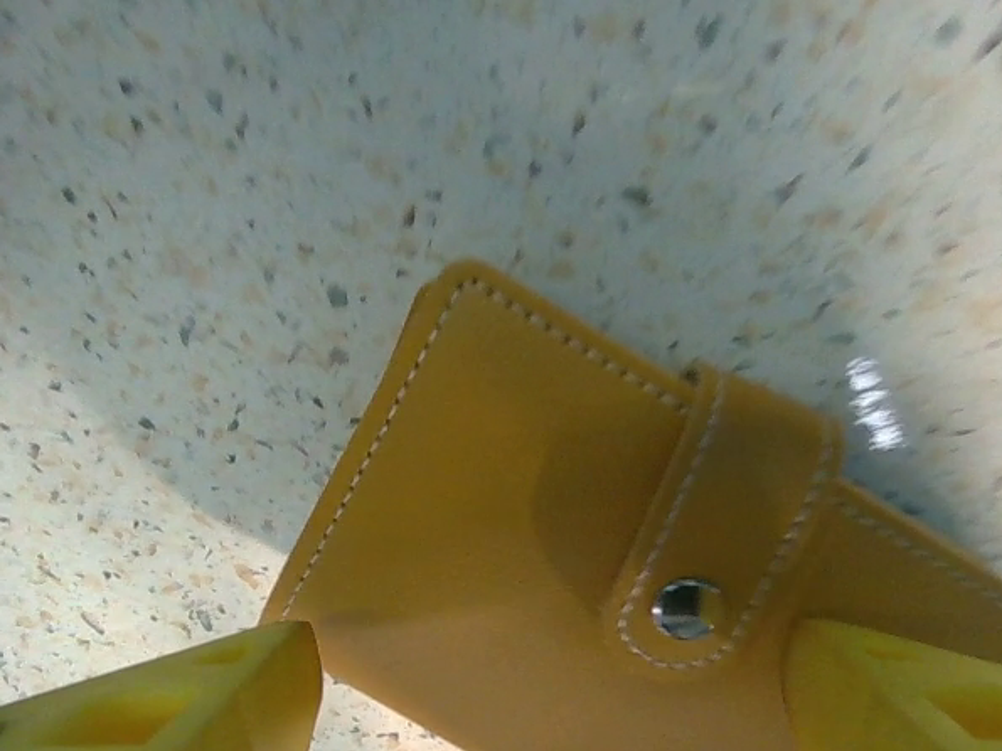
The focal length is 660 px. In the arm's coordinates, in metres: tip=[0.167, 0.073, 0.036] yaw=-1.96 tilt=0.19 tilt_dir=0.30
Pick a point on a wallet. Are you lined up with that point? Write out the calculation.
Wallet: pixel (556, 539)
Spot straight below the gripper: (555, 633)
Offset right in the picture: about 0.000 m
Offset up in the picture: about 0.016 m
Picture right, in the arm's axes = (cos(yaw), sin(yaw)) = (cos(-1.96), sin(-1.96)) = (-0.379, -0.925)
Picture up, in the arm's axes = (-sin(yaw), cos(yaw)) = (0.925, -0.379)
Move = offset right * picture right + offset up * picture up = 0.000 * (-0.379, -0.925) + 0.016 * (0.925, -0.379) = (0.015, -0.006) m
New position = tip + move = (0.167, 0.073) + (0.015, -0.006) = (0.182, 0.067) m
Length of the move = sqrt(0.015^2 + (-0.006)^2) = 0.016 m
Lined up (within 0.02 m)? 0.016 < 0.02, so yes
